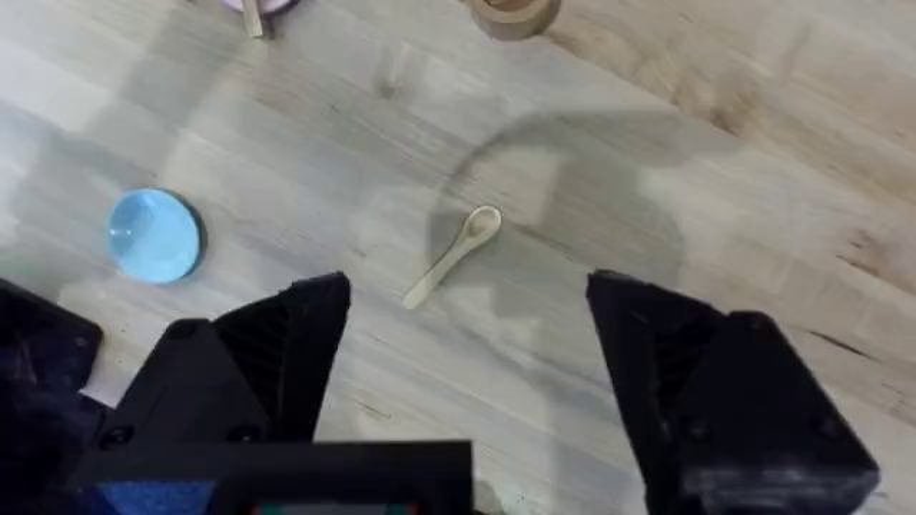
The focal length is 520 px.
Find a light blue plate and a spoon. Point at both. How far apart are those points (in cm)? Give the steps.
Light blue plate: pixel (153, 231), depth ≈ 43.6 cm
Spoon: pixel (478, 231), depth ≈ 41.8 cm
Offset in the image plane ≈ 27.0 cm
Depth offset = 43.6 − 41.8 = 1.8 cm
Straight-line distance = √(offset in the image plane² + depth offset²) = √(27.0² + 1.8²) = 27.1 cm
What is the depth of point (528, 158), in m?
0.404
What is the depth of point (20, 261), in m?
0.456
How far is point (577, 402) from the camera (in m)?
0.443
